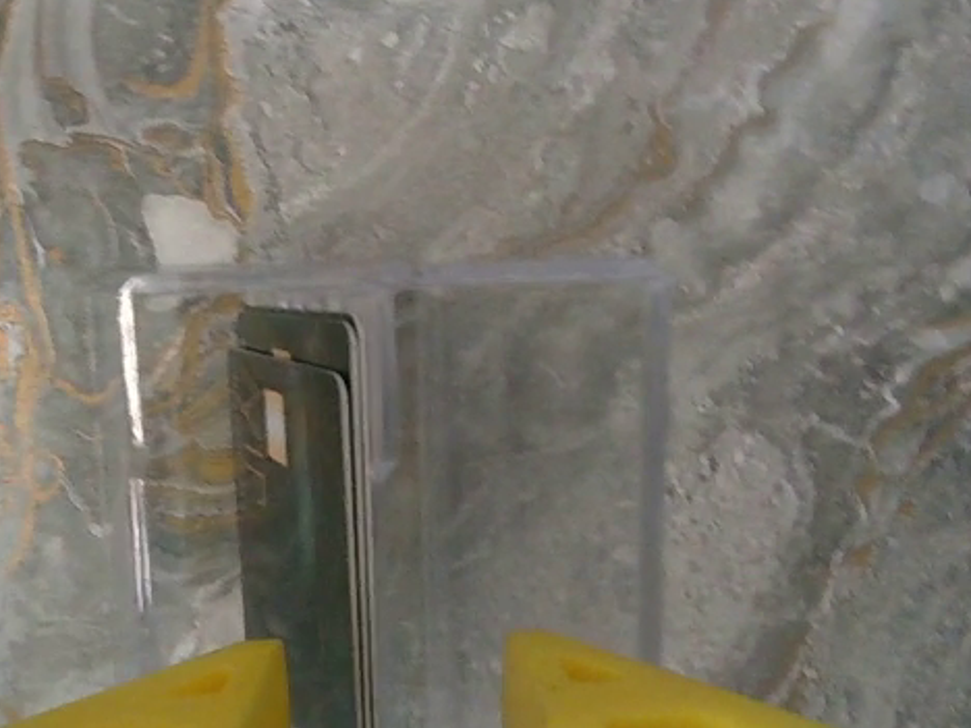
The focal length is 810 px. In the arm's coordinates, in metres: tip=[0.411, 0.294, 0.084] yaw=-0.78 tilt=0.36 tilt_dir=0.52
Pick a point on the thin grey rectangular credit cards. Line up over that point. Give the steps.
Thin grey rectangular credit cards: pixel (310, 550)
Going straight down, the gripper lands at: (380, 613)
Error right in the picture ~ -0.010 m
Error up in the picture ~ 0.006 m
Picture right, in the arm's axes = (cos(yaw), sin(yaw)) = (cos(-0.78), sin(-0.78)) = (0.711, -0.703)
Picture up, in the arm's axes = (-sin(yaw), cos(yaw)) = (0.703, 0.711)
Move = error right * picture right + error up * picture up = -0.010 * (0.711, -0.703) + 0.006 * (0.703, 0.711) = (-0.003, 0.011) m
Target = tip + move = (0.411, 0.294) + (-0.003, 0.011) = (0.408, 0.305) m
Length of the move = sqrt((-0.003)**2 + 0.011**2) = 0.011 m
Lined up before the move (within 0.02 m)? 0.011 < 0.02, so yes
